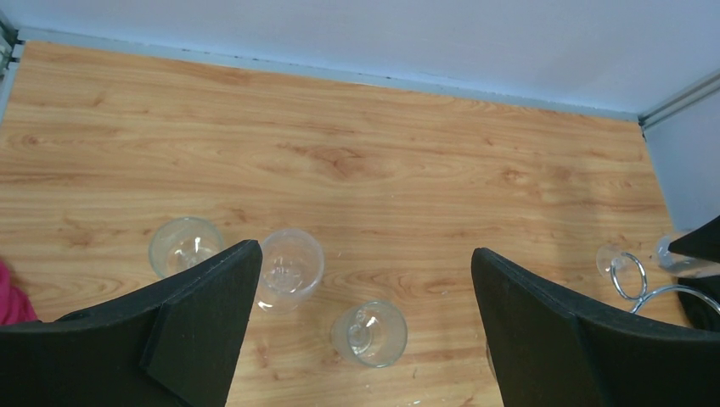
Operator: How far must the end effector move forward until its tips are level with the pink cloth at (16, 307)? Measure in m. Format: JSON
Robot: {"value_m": 0.075}
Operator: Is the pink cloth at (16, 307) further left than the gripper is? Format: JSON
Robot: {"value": true}
